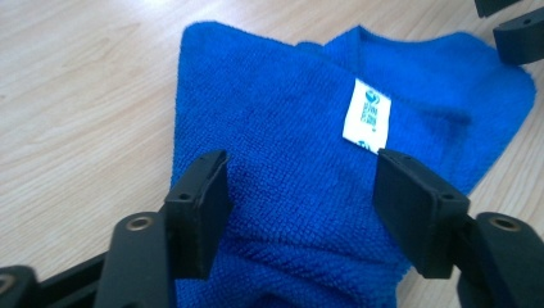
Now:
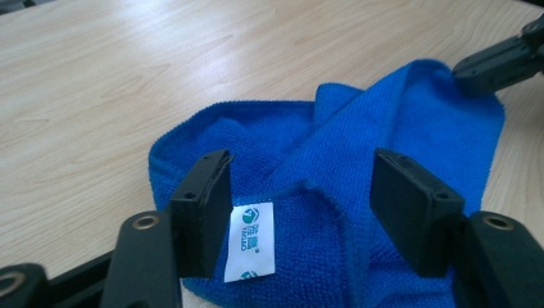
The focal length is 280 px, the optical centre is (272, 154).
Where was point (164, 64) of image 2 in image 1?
[134, 24]
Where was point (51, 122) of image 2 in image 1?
[7, 98]
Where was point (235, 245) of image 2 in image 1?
hidden
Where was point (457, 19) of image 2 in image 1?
out of view
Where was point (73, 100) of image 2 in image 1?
[32, 72]
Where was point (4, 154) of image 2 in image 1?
out of view
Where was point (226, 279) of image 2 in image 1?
hidden
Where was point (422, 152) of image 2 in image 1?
[438, 108]
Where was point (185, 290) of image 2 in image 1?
hidden
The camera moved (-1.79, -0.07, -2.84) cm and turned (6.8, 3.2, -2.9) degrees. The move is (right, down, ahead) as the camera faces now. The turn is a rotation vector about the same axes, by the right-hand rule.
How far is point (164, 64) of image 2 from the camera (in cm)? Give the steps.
Match in image 1: (134, 24)
Lens distortion: small
With the camera's turn undone = (134, 24) rotated by (-6.8, -3.2, 2.9) degrees = (127, 53)
Parallax in x = 127 − 164 = -37 px
Pixels from centre = 127 − 272 = -145 px
Depth = (focal length × move right − pixels from centre × move ahead) ÷ parallax = (280 × (-1.79) − (-145) × (-2.84)) ÷ (-37) = (-501.2 − 411.8) ÷ (-37) = -913 ÷ (-37) = 24.7 cm
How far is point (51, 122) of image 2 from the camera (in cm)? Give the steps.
Match in image 1: (7, 98)
Lens distortion: small
With the camera's turn undone = (7, 98) rotated by (-6.8, -3.2, 2.9) degrees = (-16, 116)
Parallax in x = -16 − 51 = -67 px
Pixels from centre = -16 − 272 = -288 px
Depth = (focal length × move right − pixels from centre × move ahead) ÷ parallax = (280 × (-1.79) − (-288) × (-2.84)) ÷ (-67) = (-501.2 − 817.92) ÷ (-67) = -1319.12 ÷ (-67) = 19.7 cm
